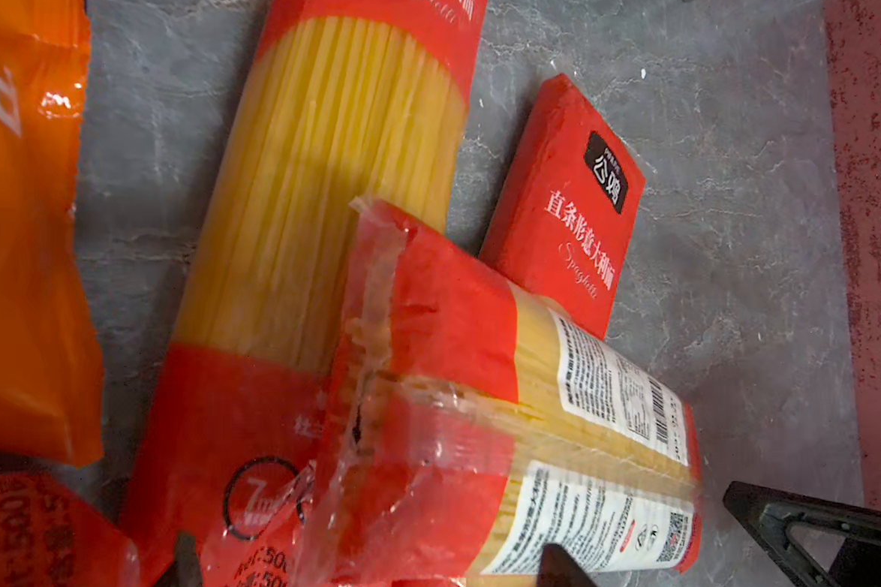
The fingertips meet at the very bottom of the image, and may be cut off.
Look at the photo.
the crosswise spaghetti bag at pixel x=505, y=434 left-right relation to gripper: Right.
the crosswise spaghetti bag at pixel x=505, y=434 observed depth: 5 inches.
